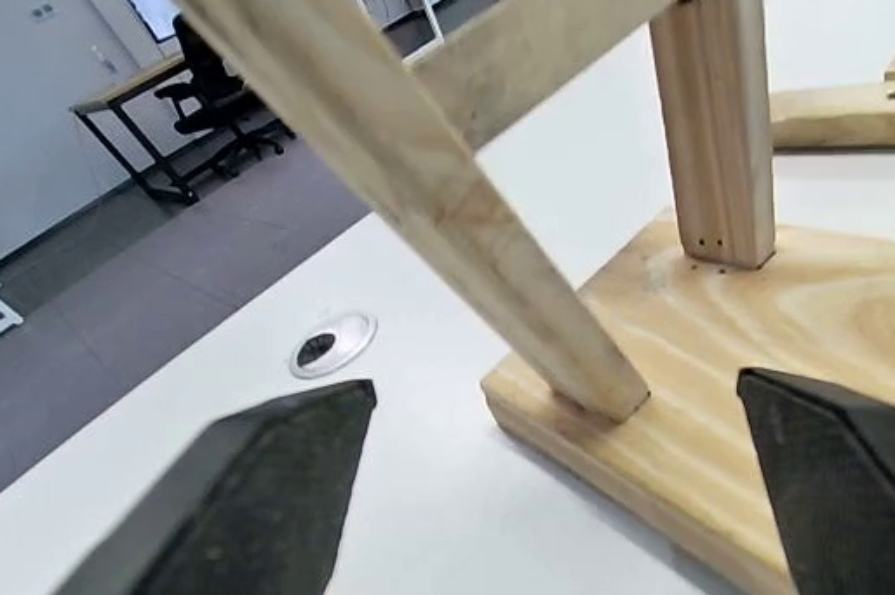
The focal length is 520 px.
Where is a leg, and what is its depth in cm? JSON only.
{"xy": [711, 54], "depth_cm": 17.9}
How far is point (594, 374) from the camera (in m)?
0.175
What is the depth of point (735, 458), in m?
0.168
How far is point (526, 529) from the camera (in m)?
0.207
